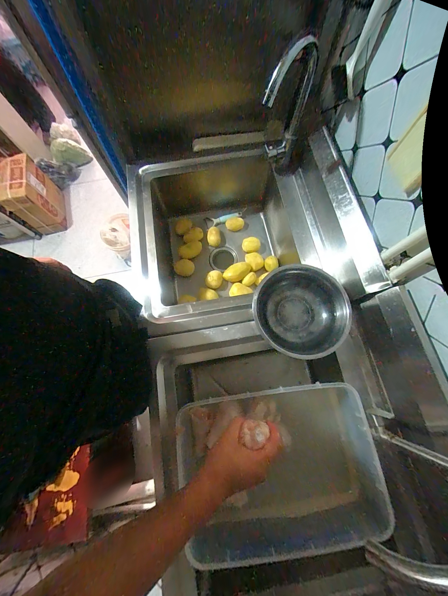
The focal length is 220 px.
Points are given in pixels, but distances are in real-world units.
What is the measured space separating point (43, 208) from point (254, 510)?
6.063 feet

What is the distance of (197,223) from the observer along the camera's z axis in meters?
0.939

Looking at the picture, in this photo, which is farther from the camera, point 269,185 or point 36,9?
point 269,185

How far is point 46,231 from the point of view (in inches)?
60.49

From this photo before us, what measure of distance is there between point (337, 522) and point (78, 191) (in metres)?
2.312

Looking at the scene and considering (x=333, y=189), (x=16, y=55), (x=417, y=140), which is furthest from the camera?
(x=16, y=55)

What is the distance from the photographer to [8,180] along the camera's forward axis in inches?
48.85

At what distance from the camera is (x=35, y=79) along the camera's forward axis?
1677mm

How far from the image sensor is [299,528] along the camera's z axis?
0.468m

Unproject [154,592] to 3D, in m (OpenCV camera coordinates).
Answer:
(-0.177, 0.751, 0.560)

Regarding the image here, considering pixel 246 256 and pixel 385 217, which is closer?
pixel 385 217

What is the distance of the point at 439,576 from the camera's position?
0.212 metres

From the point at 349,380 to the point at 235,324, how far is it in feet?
1.031

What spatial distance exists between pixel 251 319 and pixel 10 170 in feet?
5.428

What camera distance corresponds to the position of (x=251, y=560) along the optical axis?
0.425 meters

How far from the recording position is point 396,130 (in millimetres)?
445

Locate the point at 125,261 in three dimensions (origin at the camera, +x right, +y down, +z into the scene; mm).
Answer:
(-682, -254, 1524)

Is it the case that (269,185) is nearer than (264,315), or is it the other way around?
(264,315)

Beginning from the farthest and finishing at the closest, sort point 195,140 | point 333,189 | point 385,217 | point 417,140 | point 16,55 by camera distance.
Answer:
point 16,55
point 195,140
point 333,189
point 385,217
point 417,140

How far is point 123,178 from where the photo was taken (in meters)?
0.888

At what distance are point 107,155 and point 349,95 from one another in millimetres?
755

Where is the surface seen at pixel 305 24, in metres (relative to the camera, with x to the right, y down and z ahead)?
(0.138, -0.464, 0.372)

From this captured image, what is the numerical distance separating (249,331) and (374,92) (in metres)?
0.594
